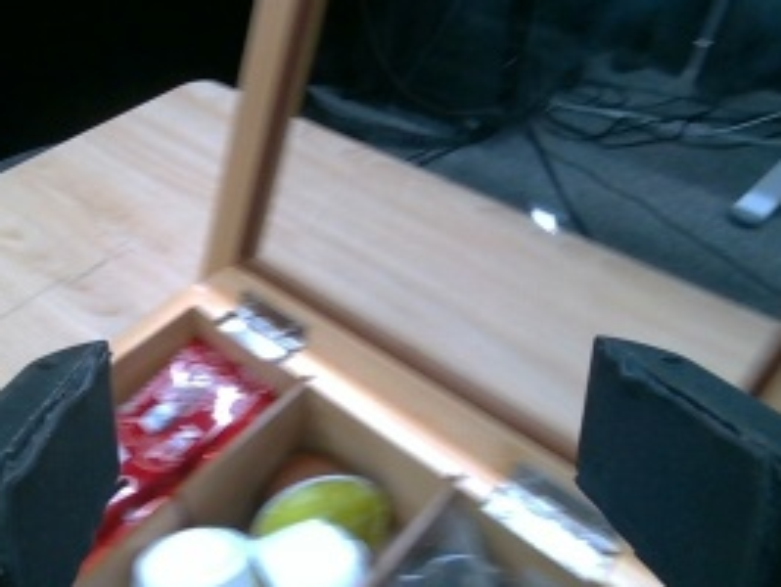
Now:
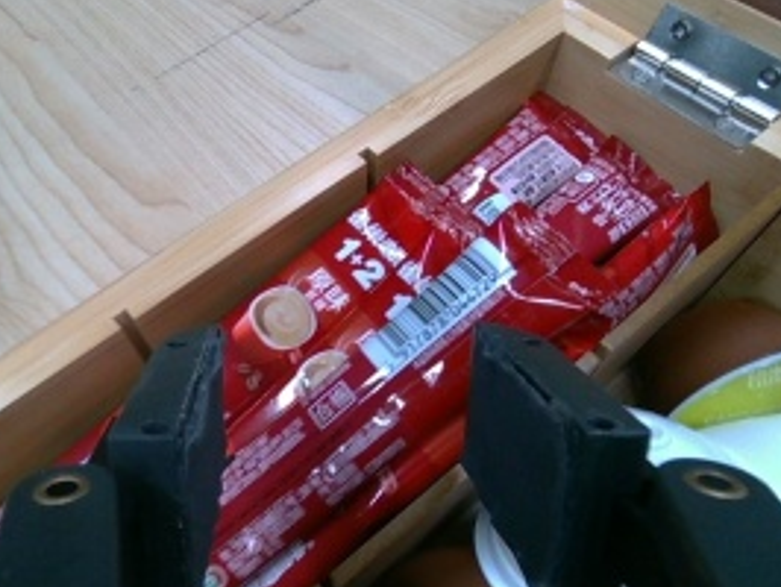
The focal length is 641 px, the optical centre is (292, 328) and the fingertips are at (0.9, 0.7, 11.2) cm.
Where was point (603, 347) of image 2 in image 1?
[180, 492]
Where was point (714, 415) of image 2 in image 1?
[270, 526]
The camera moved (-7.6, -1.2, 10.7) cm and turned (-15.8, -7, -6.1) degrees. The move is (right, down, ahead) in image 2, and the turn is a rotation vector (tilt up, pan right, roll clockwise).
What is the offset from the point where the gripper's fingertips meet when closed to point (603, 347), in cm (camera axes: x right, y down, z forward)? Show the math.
Match in image 1: (180, 492)
Lens distortion: small
Corrected for the turn = (180, 492) rotated by (15.8, 7, 6.1) degrees = (255, 303)
Shift in x = 255 - 603 = -348 px
Pixels from centre = 255 - 292 = -37 px
Depth = (focal length * move right - pixels from centre * move ahead) / shift = (641 * (-7.6) - (-37) * 10.7) / (-348) = (-4871.6 - (-395.9)) / (-348) = -4475.7 / (-348) = 12.9 cm
Right of the camera = (x - centre x) * depth / focal length = (603 - 292) * 12.9 / 641 = 6.3 cm
Down from the camera = (y - centre y) * depth / focal length = (347 - 328) * 12.9 / 641 = 0.4 cm
From the fingertips = (right, down, depth) - fingertips = (6.3, 0.4, 12.9) - (0.9, 0.7, 11.2) = (5.4, -0.3, 1.7) cm
If I closed now, would that point be between the fingertips? no
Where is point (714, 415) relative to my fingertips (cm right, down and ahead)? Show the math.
Match in image 1: (270, 526)
Lens distortion: small
Corrected for the turn = (270, 526) rotated by (15.8, 7, 6.1) degrees = (337, 344)
Shift in x = 337 - 714 = -377 px
Pixels from centre = 337 - 292 = 45 px
Depth = (focal length * move right - pixels from centre * move ahead) / shift = (641 * (-7.6) - 45 * 10.7) / (-377) = (-4871.6 - 481.5) / (-377) = -5353.1 / (-377) = 14.2 cm
Right of the camera: about 9.5 cm
Down from the camera: about 2.0 cm
From the fingertips = (right, down, depth) - fingertips = (9.5, 2.0, 14.2) - (0.9, 0.7, 11.2) = (8.6, 1.3, 3.0) cm
If I closed now, would that point be between the fingertips? no
